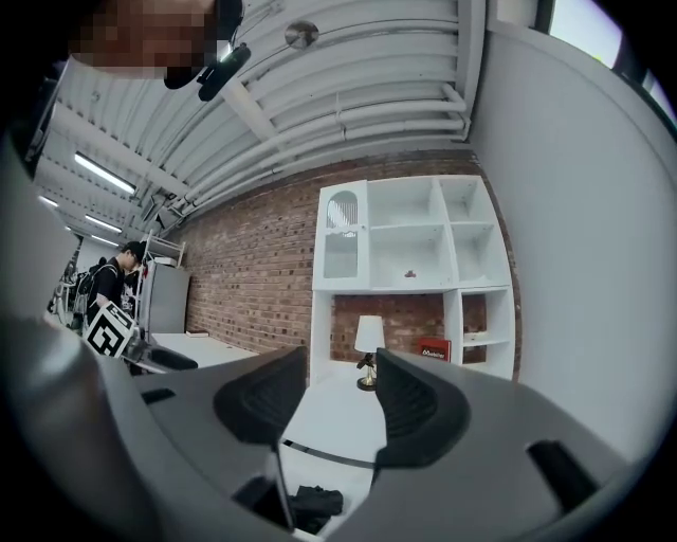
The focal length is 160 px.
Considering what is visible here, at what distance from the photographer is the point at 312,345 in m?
0.763

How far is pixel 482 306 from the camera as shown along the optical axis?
813mm

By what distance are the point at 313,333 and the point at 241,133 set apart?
2.252 metres

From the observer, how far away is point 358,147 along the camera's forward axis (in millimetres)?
1251

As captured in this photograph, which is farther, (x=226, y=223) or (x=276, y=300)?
(x=226, y=223)

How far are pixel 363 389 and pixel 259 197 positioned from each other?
2108mm

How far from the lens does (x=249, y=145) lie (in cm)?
151.9

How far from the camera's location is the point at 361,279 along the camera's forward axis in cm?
75.8

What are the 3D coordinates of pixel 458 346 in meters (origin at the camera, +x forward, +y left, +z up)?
(0.584, -0.527, -0.345)

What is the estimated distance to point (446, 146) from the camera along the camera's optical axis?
1.145 meters

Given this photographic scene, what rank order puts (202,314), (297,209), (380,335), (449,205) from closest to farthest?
(380,335) < (449,205) < (297,209) < (202,314)

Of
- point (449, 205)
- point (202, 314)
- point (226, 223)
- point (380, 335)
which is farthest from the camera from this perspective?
point (226, 223)

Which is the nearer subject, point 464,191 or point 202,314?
point 464,191

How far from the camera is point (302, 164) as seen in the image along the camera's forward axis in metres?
1.514

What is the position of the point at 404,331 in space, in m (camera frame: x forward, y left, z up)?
(0.936, -0.400, -0.391)

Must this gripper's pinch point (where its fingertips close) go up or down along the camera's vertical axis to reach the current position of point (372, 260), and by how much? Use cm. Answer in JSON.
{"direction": "up", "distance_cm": 10.2}

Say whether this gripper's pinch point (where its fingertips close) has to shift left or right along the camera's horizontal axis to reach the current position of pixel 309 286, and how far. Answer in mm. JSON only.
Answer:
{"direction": "left", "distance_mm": 239}

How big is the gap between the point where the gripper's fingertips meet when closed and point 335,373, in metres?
1.000

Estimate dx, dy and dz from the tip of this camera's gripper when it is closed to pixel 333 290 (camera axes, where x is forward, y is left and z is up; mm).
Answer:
(708, 32, -53)

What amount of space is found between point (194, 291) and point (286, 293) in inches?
66.75

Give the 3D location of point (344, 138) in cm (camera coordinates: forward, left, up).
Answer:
(114.1, -2.5, 113.0)

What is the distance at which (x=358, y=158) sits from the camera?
1406mm

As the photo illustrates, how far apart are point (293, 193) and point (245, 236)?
2.333 ft

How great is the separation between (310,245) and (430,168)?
4.051ft

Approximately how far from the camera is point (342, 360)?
3.296 feet

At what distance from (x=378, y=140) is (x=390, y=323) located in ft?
4.977

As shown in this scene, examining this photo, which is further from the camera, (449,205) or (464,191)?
(449,205)
